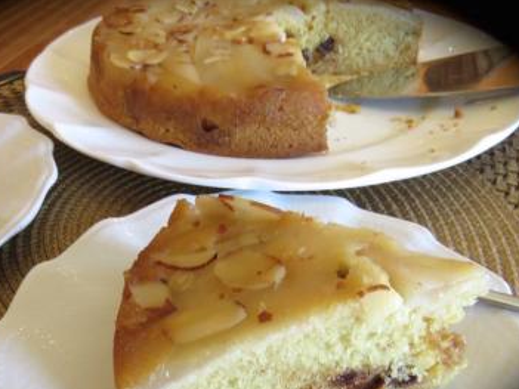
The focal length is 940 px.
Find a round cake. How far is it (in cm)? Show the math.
Location: (243, 61)
Edge pixels: (89, 82), (417, 40)
Span in the image = √((417 - 89)² + (82 - 40)²) = 331 px
Real span ≈ 16.7 cm
Depth = focal length · real span / span in the image = 940 · 16.7 / 331 = 47.4 cm
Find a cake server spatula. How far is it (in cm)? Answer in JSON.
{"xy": [447, 77], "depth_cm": 49.1}
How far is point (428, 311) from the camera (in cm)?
33.1
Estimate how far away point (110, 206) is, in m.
0.430
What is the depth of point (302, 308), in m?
0.319
